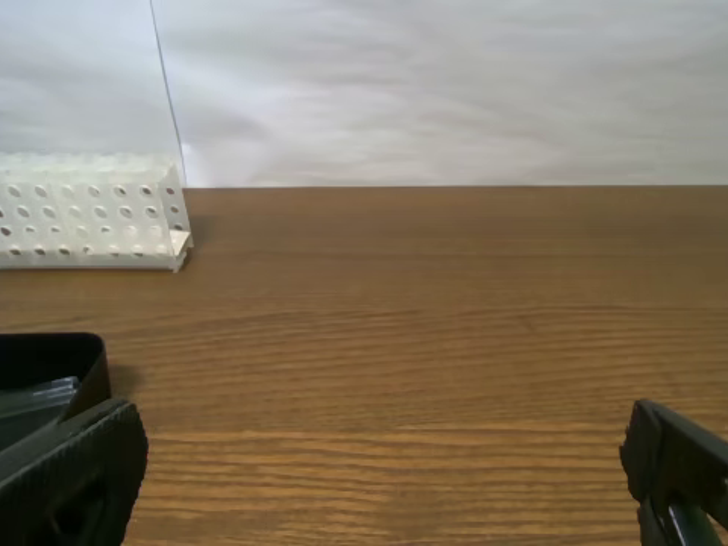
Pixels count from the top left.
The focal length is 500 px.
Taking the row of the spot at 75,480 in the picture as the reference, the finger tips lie above it.
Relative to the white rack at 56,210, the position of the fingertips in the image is lower.
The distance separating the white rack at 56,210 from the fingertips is 44.4 cm.
